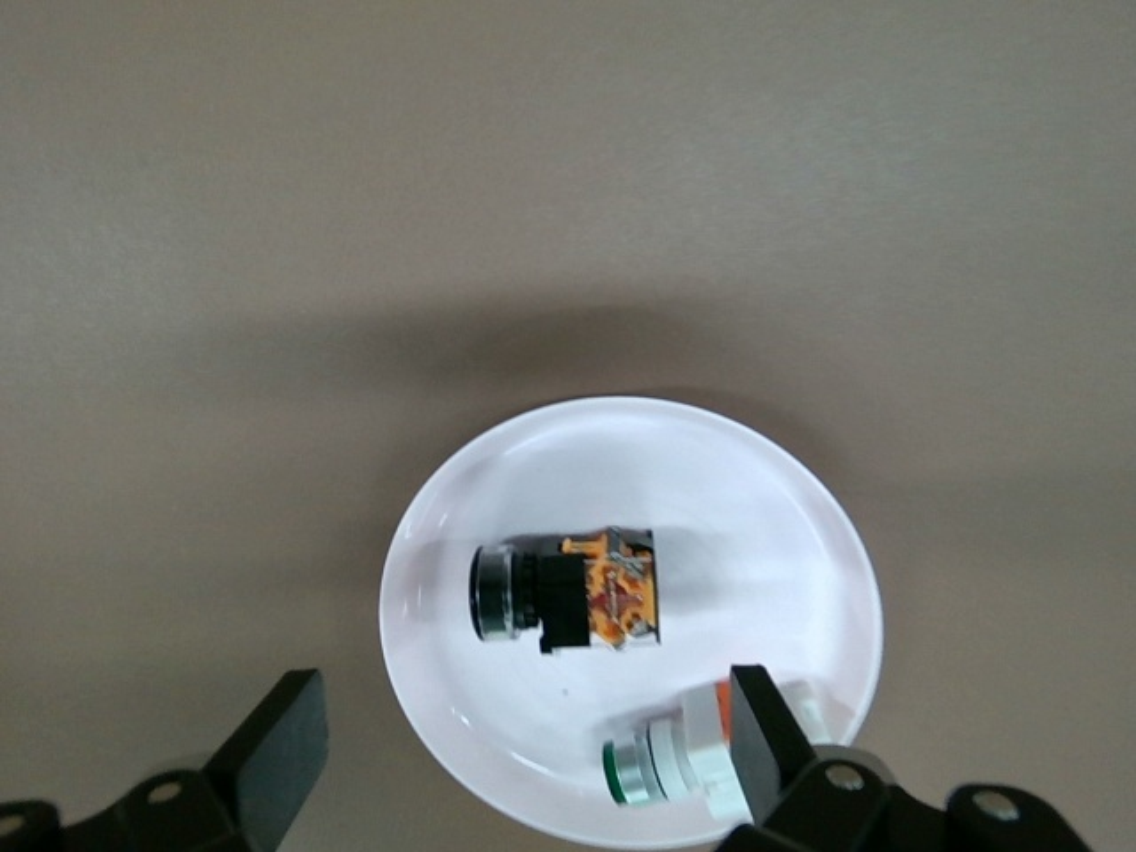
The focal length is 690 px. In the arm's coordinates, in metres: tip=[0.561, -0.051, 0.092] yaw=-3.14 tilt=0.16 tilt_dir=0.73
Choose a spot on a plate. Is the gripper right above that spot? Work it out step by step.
Plate: at (767, 581)
Where the gripper would land: (567, 545)
Offset right in the image: about 0.073 m
Offset up in the image: about -0.019 m
Image right, in the arm's axes = (cos(yaw), sin(yaw)) = (cos(-3.14), sin(-3.14)) = (-1.000, -0.002)
Image up, in the arm's axes = (-sin(yaw), cos(yaw)) = (0.002, -1.000)
Move = offset right * image right + offset up * image up = 0.073 * (-1.000, -0.002) + (-0.019) * (0.002, -1.000) = (-0.073, 0.019) m
Target = tip + move = (0.561, -0.051) + (-0.073, 0.019) = (0.488, -0.032) m
Length of the move = sqrt((-0.073)^2 + 0.019^2) = 0.075 m
Lined up (within 0.02 m)? 0.075 >= 0.02, so no
